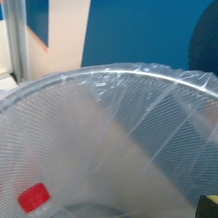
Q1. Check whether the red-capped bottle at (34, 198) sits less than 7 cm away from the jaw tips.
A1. no

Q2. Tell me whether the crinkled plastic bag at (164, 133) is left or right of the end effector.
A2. right

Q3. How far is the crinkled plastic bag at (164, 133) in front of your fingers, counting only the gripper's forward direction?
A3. 14.0 cm

